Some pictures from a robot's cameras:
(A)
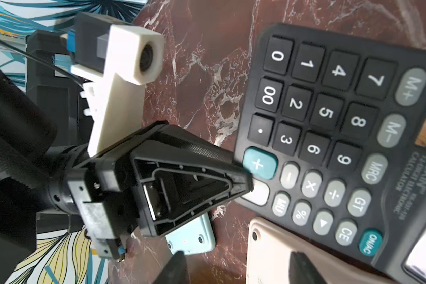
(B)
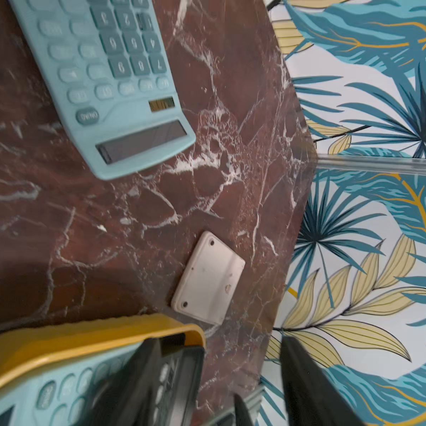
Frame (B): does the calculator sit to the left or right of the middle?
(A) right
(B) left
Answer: (B)
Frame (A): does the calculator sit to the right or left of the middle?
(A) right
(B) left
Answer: (A)
